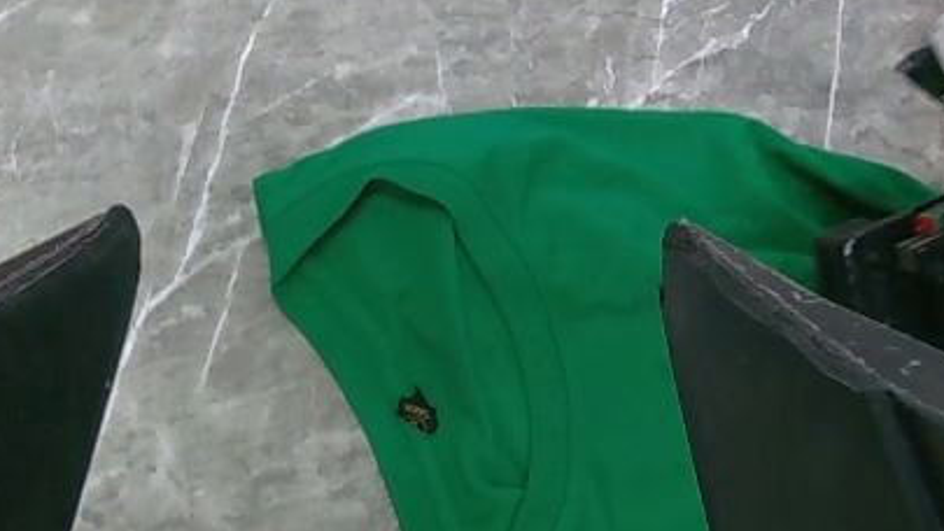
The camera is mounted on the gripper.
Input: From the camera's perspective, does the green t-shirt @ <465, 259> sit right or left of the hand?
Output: right
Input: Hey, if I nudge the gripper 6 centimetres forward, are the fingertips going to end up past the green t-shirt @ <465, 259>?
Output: no
